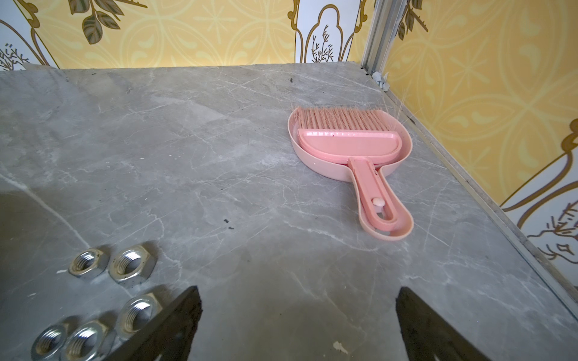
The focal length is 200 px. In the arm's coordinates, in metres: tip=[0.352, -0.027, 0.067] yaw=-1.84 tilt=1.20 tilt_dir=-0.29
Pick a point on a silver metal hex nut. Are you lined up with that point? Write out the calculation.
Silver metal hex nut: at (57, 340)
Going straight down, the gripper lands at: (290, 323)
Offset right in the image ≈ -0.142 m
Offset up in the image ≈ -0.011 m
Image right, in the arm's axes = (cos(yaw), sin(yaw)) = (cos(-1.84), sin(-1.84)) = (-0.266, -0.964)
Image up, in the arm's axes = (-sin(yaw), cos(yaw)) = (0.964, -0.266)
Move = offset right × image right + offset up × image up = -0.142 × (-0.266, -0.964) + (-0.011) × (0.964, -0.266) = (0.027, 0.140) m
New position = tip + move = (0.352, -0.027) + (0.027, 0.140) = (0.379, 0.113) m
Length of the move = √(0.027² + 0.140²) = 0.143 m
Lined up (within 0.02 m)? 0.143 ≥ 0.02, so no
